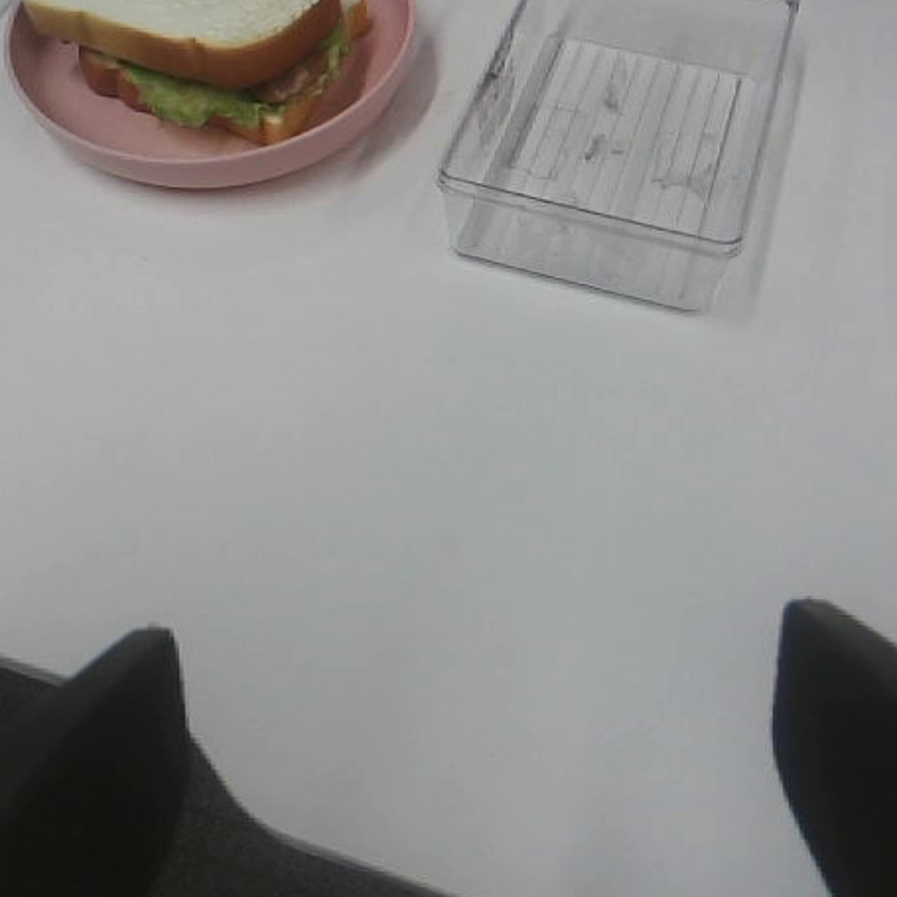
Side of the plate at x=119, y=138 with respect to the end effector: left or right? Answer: left
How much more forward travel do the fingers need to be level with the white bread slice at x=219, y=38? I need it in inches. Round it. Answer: 15 in
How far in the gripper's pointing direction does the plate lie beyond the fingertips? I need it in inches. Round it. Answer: 16 in
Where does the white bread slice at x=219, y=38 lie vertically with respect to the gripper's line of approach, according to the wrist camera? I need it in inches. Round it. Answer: up: 3 in
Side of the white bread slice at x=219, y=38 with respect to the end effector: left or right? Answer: left
